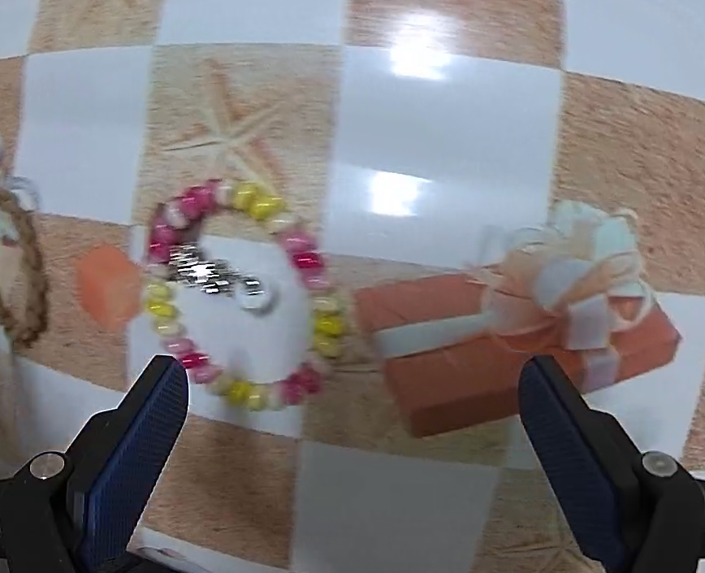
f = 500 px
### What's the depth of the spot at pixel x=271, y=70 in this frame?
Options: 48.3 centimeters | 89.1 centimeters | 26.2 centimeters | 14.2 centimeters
14.2 centimeters

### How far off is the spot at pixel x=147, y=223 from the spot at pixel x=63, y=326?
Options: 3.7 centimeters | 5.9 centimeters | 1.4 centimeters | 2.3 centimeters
5.9 centimeters

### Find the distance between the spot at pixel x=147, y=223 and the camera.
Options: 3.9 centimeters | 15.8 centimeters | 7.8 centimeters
15.8 centimeters

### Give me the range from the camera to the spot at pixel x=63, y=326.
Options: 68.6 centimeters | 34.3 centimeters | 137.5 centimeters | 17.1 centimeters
17.1 centimeters

